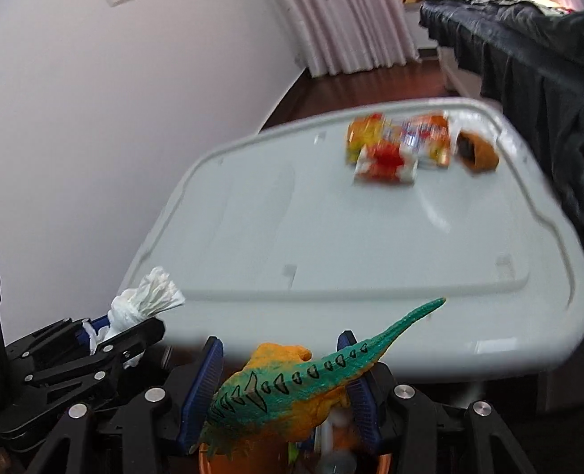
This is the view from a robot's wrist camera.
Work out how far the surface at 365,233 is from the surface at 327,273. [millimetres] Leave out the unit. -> 62
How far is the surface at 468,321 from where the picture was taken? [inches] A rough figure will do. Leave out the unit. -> 7
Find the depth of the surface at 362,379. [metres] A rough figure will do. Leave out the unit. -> 0.08
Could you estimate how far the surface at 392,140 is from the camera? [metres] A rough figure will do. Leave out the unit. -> 0.33
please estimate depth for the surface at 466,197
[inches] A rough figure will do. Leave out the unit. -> 11
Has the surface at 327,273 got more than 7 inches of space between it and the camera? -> yep
